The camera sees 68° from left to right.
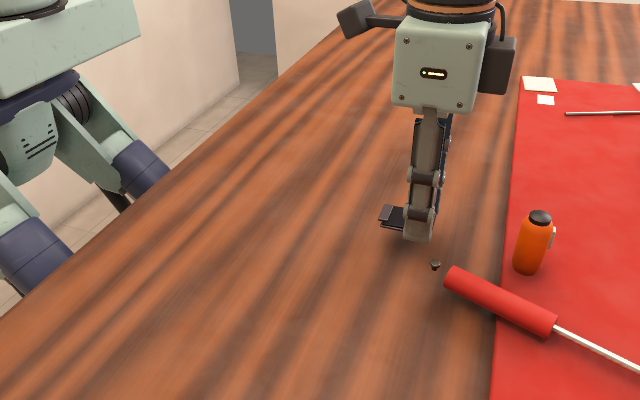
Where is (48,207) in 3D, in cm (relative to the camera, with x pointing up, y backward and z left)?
(-2.7, -168.4, 96.3)

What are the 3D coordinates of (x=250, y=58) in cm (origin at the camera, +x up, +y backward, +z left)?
(93.4, -313.4, 45.9)

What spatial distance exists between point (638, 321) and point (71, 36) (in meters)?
0.739

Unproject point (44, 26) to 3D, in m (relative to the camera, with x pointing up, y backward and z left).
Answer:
(0.226, -0.617, 0.358)

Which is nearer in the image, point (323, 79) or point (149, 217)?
point (149, 217)

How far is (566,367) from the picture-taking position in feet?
1.172

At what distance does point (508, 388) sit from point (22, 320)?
40.7 cm

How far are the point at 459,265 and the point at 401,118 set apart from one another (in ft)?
1.047

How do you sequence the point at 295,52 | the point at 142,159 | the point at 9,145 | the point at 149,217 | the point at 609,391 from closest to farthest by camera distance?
the point at 609,391 < the point at 149,217 < the point at 9,145 < the point at 142,159 < the point at 295,52

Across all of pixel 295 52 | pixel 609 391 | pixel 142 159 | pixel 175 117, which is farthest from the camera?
pixel 295 52

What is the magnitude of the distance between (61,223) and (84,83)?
1.037 metres

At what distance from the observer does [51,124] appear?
0.790 m

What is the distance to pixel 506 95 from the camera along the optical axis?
2.541 ft

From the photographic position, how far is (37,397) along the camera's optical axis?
1.171 feet

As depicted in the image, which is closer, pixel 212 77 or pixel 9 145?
pixel 9 145

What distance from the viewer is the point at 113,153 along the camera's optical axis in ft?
2.907

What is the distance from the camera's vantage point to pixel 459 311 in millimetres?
413

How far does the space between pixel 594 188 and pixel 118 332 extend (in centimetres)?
52.1

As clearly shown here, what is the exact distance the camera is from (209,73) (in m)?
2.469

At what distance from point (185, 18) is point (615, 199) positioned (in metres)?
2.103

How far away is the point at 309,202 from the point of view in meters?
0.549

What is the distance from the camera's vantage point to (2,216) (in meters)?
0.712

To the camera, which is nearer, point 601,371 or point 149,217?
point 601,371
